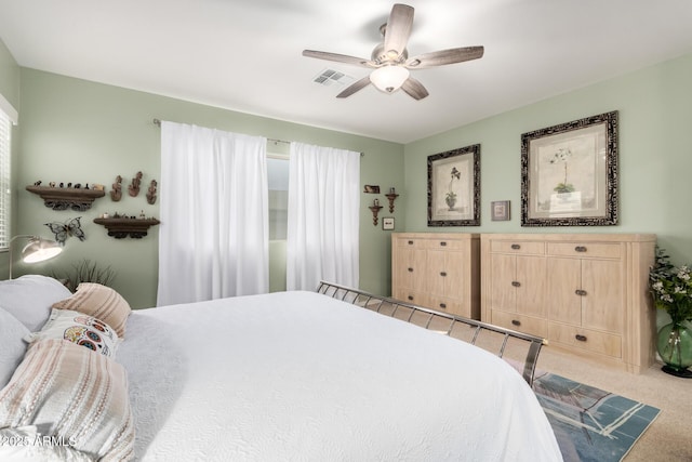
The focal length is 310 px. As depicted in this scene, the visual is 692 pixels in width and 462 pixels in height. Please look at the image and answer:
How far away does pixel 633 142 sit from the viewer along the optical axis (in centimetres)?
284

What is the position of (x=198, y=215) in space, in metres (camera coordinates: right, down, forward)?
(-1.58, -0.16, 3.34)

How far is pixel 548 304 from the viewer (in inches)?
118

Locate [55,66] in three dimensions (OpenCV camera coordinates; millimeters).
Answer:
(-2487, -1408, 2664)

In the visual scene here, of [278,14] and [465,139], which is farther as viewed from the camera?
[465,139]

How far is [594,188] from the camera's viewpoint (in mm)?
3062

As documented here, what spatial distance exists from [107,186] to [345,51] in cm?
253

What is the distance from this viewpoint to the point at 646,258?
8.41ft

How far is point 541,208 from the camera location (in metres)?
3.45

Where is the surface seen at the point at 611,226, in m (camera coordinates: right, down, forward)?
(2.54, -0.04, 2.97)

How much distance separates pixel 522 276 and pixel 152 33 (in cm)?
384

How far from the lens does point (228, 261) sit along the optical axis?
137 inches

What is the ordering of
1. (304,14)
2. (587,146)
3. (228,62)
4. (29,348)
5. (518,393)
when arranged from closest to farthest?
(29,348) → (518,393) → (304,14) → (228,62) → (587,146)

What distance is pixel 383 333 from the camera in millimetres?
1588

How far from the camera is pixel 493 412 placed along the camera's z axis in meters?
1.09

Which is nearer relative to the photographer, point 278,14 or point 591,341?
point 278,14

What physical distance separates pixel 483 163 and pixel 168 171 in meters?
3.69

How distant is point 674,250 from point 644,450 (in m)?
1.84

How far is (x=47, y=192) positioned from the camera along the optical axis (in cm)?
266

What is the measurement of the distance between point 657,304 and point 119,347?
375cm

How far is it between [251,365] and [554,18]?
2777mm

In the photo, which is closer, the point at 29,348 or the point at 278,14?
the point at 29,348

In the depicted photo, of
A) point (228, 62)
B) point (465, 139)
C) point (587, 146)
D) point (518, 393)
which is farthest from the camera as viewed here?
point (465, 139)
